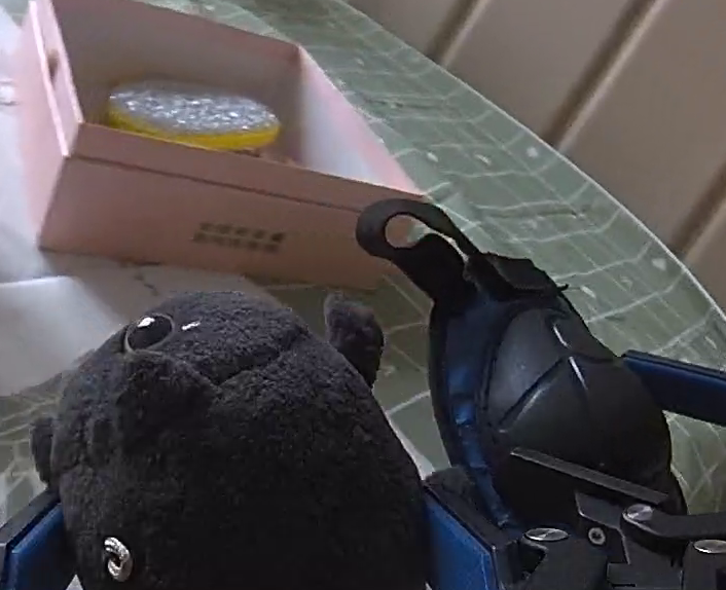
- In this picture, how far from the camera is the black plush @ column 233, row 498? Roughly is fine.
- Its depth is about 0.10 m.
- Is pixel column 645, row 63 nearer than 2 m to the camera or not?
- yes
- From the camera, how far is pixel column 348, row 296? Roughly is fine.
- Somewhere near 0.43 m.
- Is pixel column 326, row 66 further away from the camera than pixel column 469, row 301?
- yes
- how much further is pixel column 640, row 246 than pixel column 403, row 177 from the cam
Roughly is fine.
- Around 0.33 m deeper.
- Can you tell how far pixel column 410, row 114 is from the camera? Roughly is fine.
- Estimated at 0.76 m.
